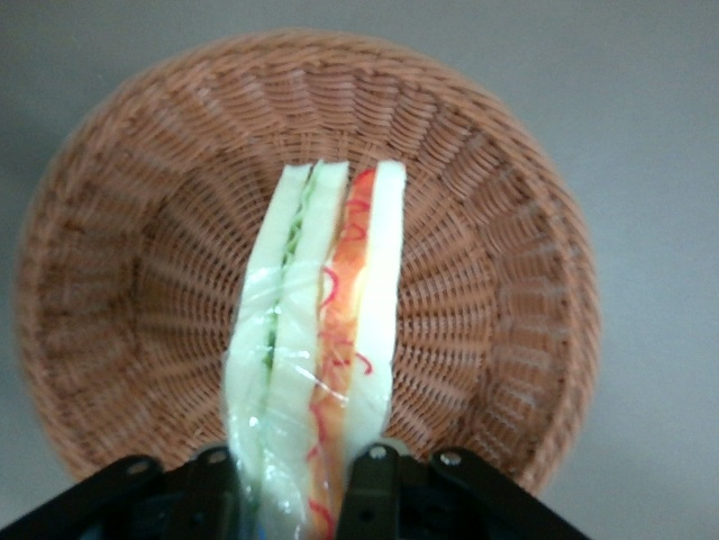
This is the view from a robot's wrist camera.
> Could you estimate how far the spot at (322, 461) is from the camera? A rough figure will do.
~11 cm
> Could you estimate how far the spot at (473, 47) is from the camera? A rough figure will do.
~24 cm
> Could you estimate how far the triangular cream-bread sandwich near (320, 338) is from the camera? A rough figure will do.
~12 cm
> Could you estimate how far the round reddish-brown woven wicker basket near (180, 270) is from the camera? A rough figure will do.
~25 cm
